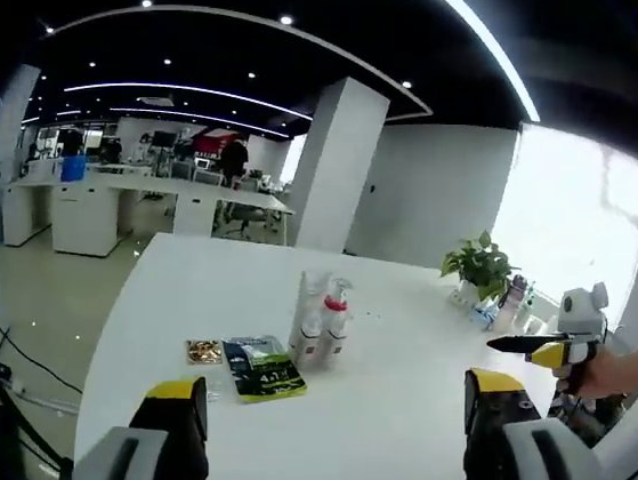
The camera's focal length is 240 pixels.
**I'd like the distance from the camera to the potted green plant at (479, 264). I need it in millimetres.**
Around 895 mm

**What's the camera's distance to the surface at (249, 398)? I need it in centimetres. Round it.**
Around 30 cm

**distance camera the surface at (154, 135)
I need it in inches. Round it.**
Around 156 in

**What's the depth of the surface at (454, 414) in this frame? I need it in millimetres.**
Around 322 mm

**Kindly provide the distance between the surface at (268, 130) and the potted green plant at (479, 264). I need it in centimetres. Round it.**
Around 574 cm

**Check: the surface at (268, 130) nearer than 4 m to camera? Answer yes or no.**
No

